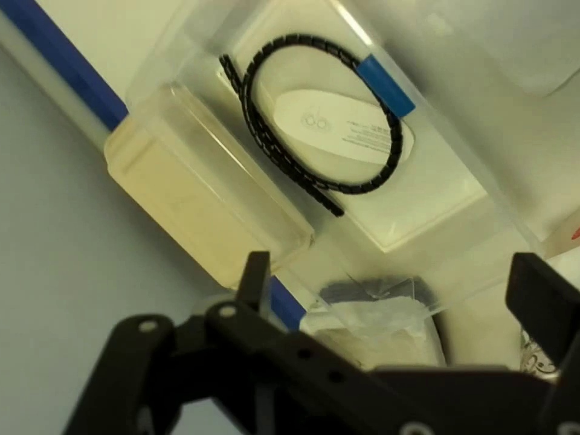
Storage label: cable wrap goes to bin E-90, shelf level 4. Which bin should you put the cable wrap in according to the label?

Bin E-90.

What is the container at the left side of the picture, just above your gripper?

It is a translucent, beige-tinted plastic box with rounded corners.

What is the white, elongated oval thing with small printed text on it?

It looks like a flat white piece, possibly a label or tag, with faint printing on it.

Determine whether the point at (x=167, y=199) or the blue sleeve at (x=385, y=86) is closer to the camera.

blue sleeve

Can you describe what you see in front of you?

I see clear plastic containers on a light surface, one holding a loop of black spiral tubing and a white oval item, with black gripper parts in the foreground.

